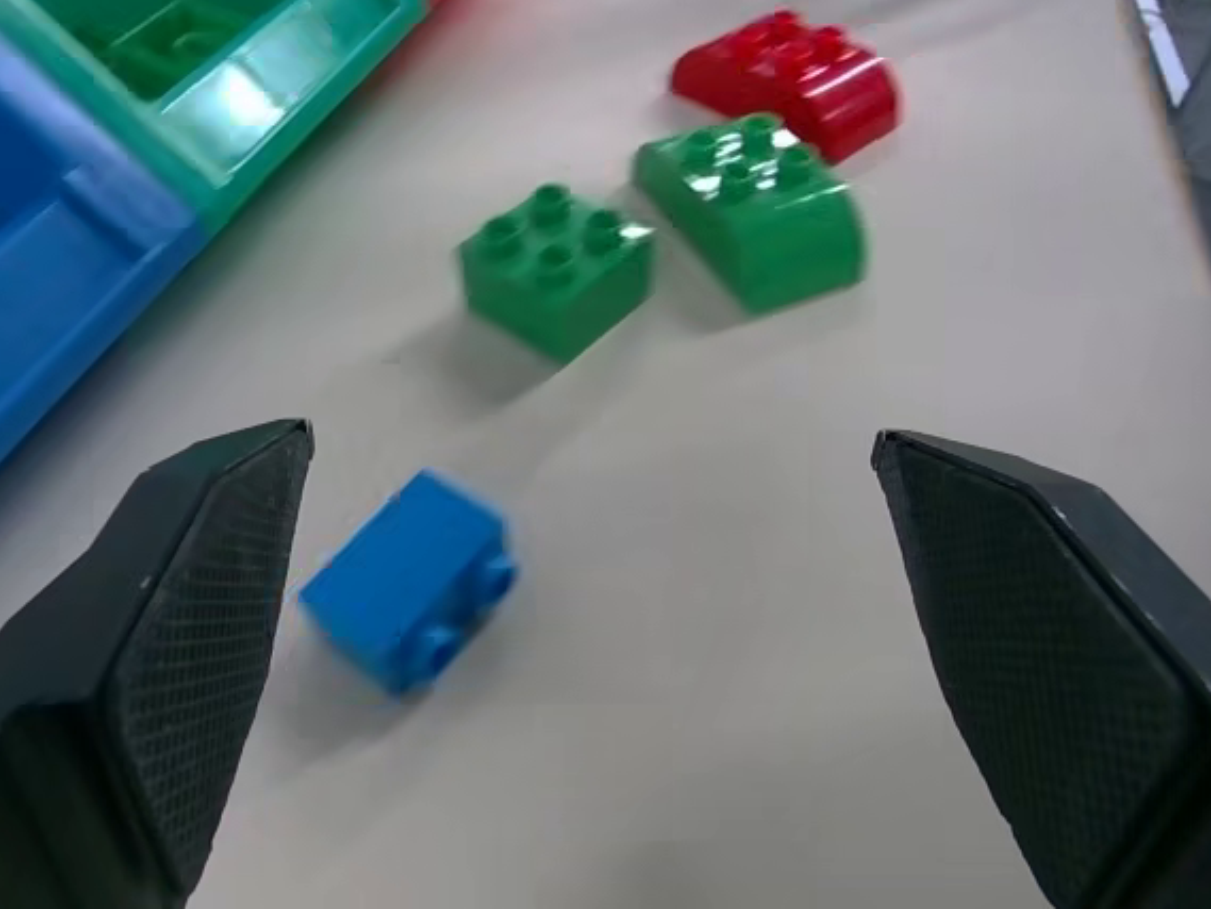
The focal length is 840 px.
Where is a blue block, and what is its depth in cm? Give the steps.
Pixel: (409, 580)
Edges: (344, 657), (491, 509)
Span in the image = √((491 − 344)² + (657 − 509)²) = 209 px
Real span ≈ 3.3 cm
Depth = focal length × real span ÷ span in the image = 840 × 3.3 ÷ 209 = 13.3 cm
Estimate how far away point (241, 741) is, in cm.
7.9
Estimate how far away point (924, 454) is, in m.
0.092
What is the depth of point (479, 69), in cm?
28.3
